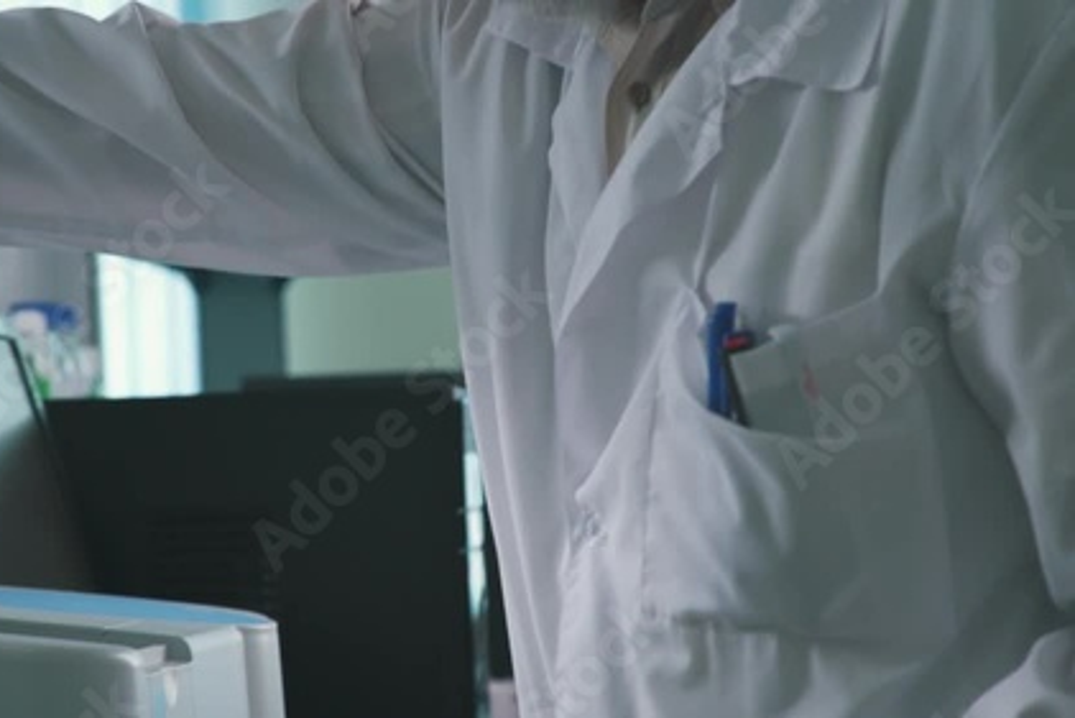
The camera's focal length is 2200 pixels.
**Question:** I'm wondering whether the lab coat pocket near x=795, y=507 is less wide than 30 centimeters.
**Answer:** yes

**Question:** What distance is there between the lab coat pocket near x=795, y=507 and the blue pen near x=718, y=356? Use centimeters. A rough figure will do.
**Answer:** 8 centimeters

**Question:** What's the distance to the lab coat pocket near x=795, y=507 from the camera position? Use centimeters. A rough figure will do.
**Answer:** 98 centimeters

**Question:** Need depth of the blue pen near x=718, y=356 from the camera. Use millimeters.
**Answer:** 994 millimeters

